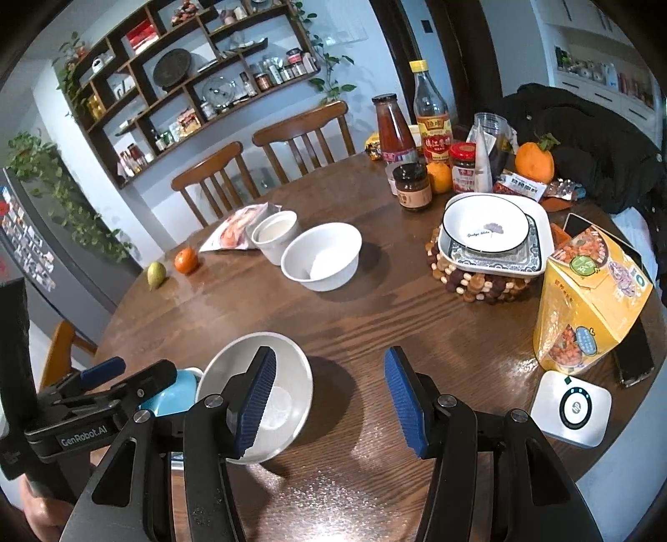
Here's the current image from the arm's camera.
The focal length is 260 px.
**Question:** depth check: point (120, 239) vs point (239, 326), which is farther
Options: point (239, 326) | point (120, 239)
**Answer:** point (120, 239)

**Question:** What depth would a depth sensor at the camera report for point (435, 272)?
Options: 8 centimeters | 4 centimeters | 31 centimeters | 16 centimeters
**Answer:** 31 centimeters

**Question:** Give the depth of point (290, 293) relative to the camera.
Options: 65 centimeters | 38 centimeters
**Answer:** 38 centimeters

**Question:** hey which is further back, point (261, 99) or point (266, 299)
Options: point (266, 299) | point (261, 99)
**Answer:** point (261, 99)

**Question:** depth from camera for point (219, 156)
Options: 109 centimeters | 164 centimeters
**Answer:** 109 centimeters

